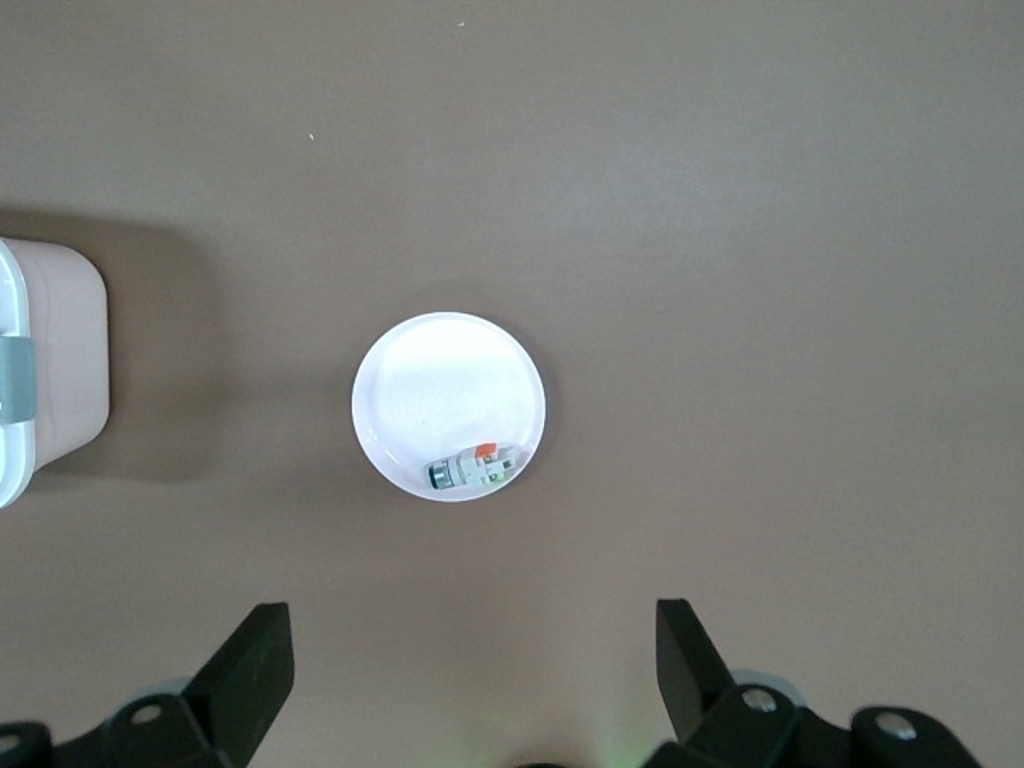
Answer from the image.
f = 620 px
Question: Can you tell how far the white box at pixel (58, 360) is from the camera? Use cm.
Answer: 51.6 cm

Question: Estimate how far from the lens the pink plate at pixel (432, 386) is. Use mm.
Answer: 598 mm

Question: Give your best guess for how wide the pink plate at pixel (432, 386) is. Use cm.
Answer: 18.3 cm

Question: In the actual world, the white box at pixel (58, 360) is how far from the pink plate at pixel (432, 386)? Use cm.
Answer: 31.6 cm

